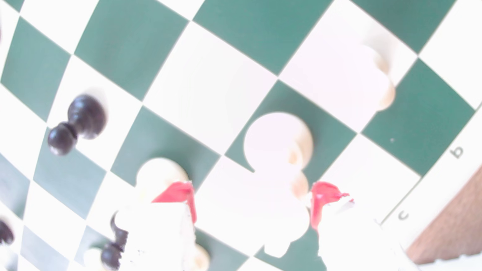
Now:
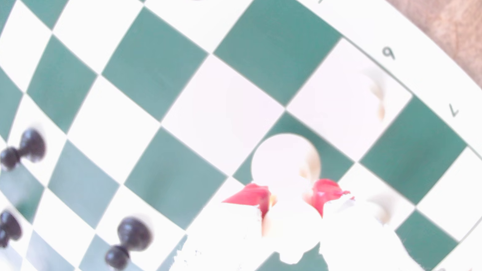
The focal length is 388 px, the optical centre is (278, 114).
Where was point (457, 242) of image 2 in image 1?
[474, 110]
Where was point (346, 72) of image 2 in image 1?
out of view
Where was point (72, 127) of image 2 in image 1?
[21, 6]
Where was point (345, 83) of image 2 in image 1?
out of view
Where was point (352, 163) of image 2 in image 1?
out of view
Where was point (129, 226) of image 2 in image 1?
[74, 107]
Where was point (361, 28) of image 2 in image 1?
out of view
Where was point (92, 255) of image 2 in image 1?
[41, 161]
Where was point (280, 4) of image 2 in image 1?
out of view
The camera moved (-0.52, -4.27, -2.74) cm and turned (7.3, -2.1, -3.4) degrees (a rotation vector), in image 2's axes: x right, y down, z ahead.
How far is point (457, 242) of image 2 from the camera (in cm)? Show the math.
Match in image 1: (474, 110)
Lens distortion: too large to triangulate
Estimated depth: about 16.1 cm
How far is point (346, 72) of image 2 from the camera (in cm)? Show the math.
Match in image 1: out of view, so can't triangulate
Estimated depth: about 14.6 cm
